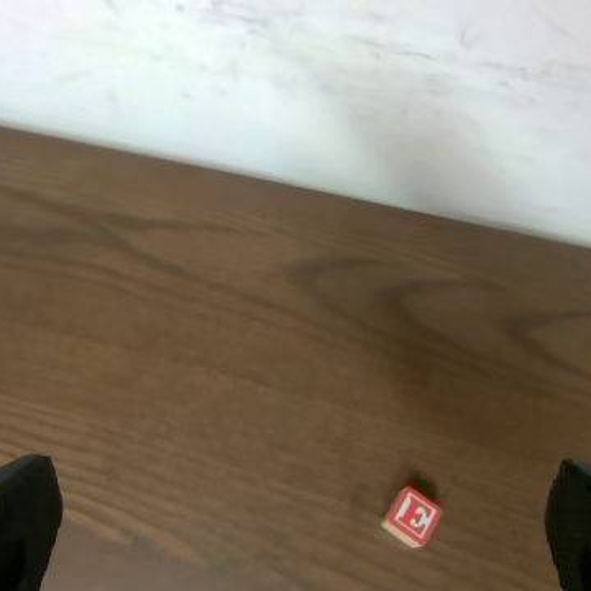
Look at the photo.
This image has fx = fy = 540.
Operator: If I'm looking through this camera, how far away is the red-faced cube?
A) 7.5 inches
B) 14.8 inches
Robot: B) 14.8 inches
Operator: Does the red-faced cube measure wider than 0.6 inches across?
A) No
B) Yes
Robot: B) Yes
